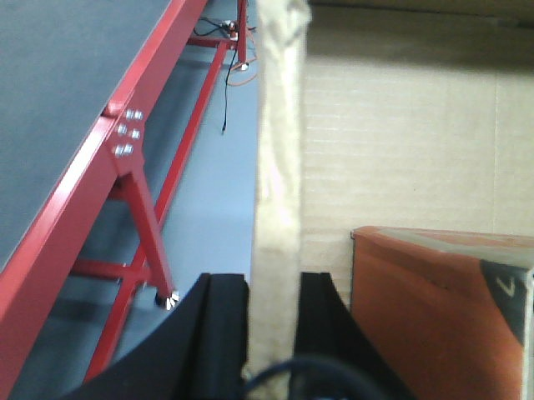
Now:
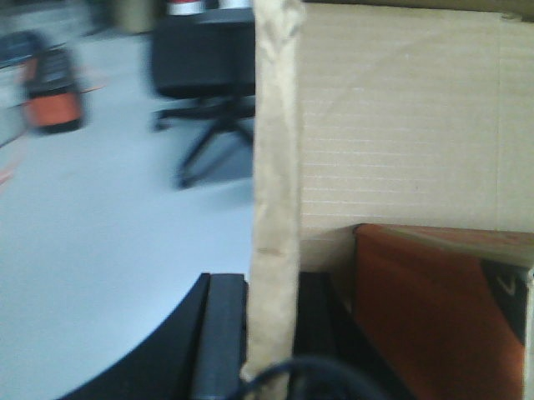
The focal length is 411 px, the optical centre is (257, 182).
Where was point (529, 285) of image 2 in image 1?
[528, 286]
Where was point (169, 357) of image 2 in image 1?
on the gripper
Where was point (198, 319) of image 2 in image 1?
on the gripper
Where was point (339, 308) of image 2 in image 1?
on the gripper
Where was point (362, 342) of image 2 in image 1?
on the gripper
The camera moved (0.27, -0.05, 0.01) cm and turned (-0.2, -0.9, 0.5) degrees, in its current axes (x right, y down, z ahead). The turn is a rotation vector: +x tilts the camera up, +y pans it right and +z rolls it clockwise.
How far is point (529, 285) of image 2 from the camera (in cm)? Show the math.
Same point in image 1: (528, 286)
Lens distortion: small
Without the rotation = (528, 286) rotated by (0.2, 0.9, -0.5) degrees = (538, 283)
Parallax in x = 538 − 529 = 9 px, too small to triangulate
Depth ≈ 11.9 cm
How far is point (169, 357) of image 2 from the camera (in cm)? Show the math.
Same point in image 1: it moves with the camera, so can't triangulate
Depth ≈ 7.5 cm
